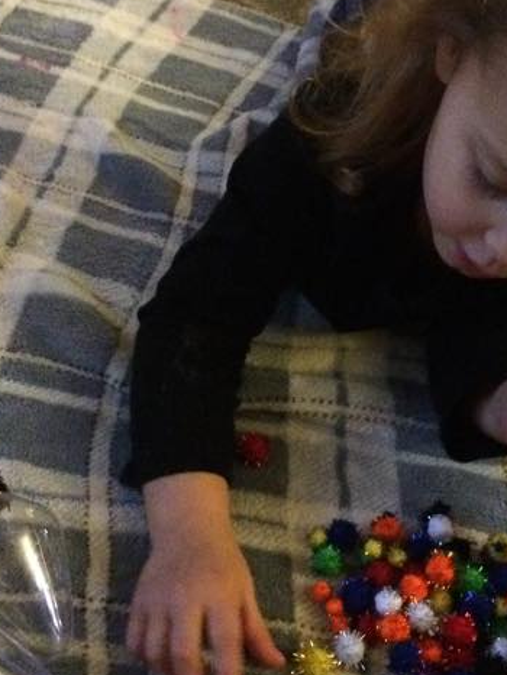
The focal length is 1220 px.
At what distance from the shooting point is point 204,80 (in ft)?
3.55

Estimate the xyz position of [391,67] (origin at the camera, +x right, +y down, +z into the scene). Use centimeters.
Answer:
(9, -17, 76)

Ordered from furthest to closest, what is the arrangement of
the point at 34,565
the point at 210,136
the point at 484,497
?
the point at 210,136 > the point at 484,497 > the point at 34,565

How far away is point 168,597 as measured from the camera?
667mm

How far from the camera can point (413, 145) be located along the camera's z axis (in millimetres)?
781

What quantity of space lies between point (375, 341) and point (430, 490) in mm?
136

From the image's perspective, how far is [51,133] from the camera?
0.98 metres

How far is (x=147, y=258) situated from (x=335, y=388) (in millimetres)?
173

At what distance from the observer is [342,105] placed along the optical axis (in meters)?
0.83

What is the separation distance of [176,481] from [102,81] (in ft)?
1.49

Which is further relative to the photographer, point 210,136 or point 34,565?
point 210,136

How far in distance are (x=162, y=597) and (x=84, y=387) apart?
19 cm

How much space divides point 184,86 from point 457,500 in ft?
1.53

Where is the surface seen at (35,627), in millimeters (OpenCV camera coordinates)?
(-117, 157, 670)

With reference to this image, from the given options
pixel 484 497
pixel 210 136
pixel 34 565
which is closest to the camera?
pixel 34 565

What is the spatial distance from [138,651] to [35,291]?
0.28 m

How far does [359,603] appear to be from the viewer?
718 mm

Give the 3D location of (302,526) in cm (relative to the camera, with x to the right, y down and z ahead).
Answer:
(3, 12, 77)

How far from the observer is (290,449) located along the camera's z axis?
2.66ft

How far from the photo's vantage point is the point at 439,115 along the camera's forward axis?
0.71m

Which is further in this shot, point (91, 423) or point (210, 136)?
point (210, 136)

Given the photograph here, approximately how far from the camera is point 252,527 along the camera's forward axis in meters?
0.76
